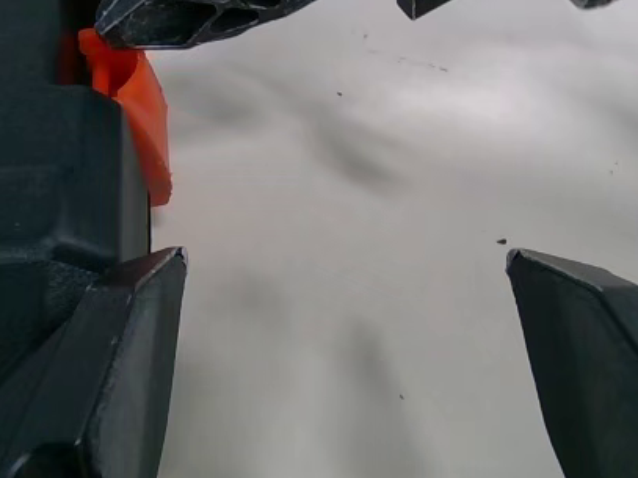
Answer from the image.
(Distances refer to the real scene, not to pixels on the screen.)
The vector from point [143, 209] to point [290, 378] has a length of 0.052 m.
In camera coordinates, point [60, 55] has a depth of 0.122 m.
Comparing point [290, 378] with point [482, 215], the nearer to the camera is point [290, 378].
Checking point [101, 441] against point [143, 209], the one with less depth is point [101, 441].
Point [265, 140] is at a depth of 0.188 m.
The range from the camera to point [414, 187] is 0.190 m.
